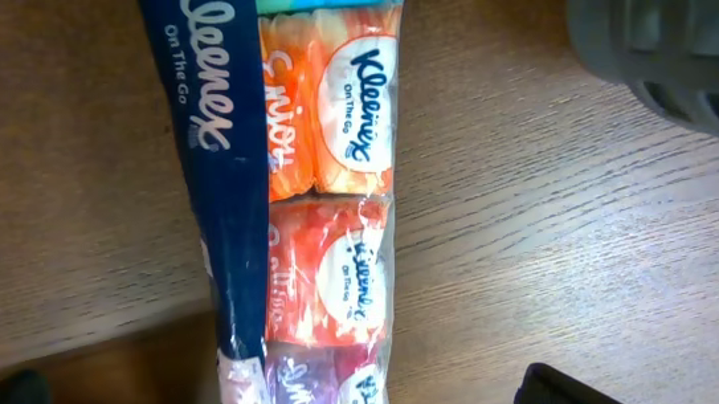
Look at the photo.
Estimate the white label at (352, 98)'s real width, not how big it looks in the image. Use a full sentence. From the image, the width of the white label at (352, 98) is estimated at 21 millimeters.
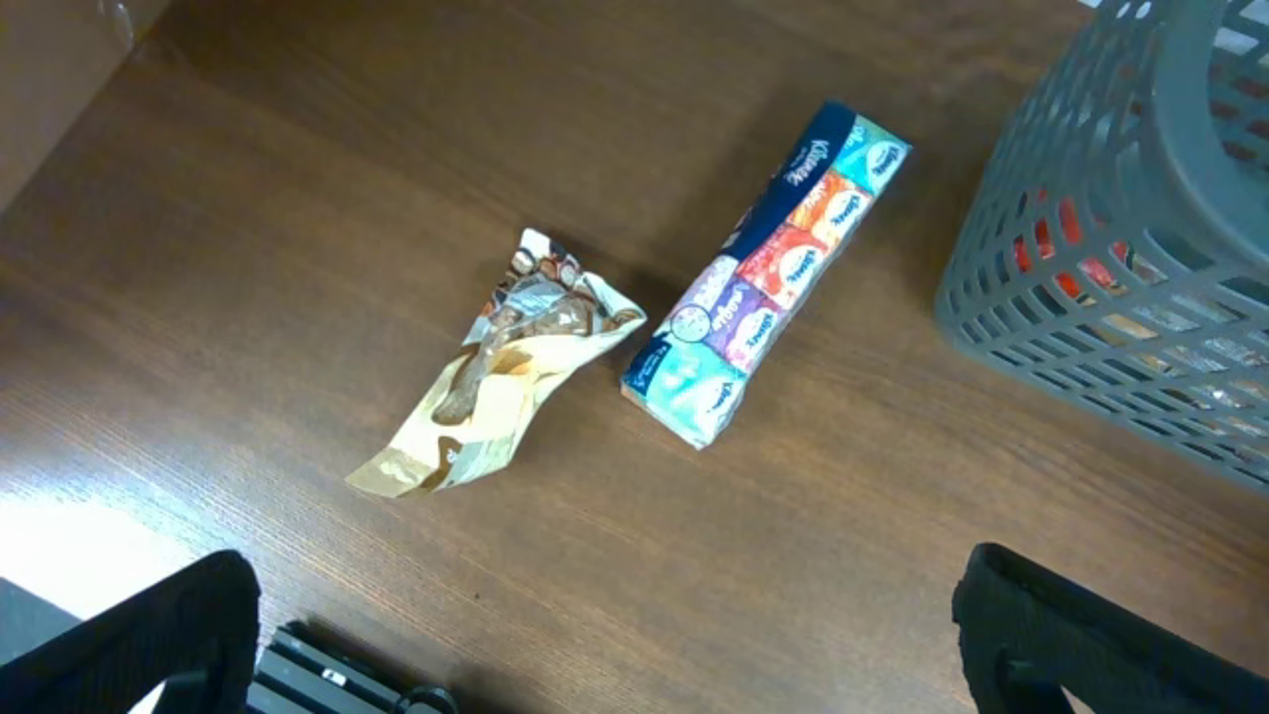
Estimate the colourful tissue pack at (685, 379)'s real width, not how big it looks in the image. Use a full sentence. From the image, the width of the colourful tissue pack at (685, 379) is estimated at 68 millimeters.
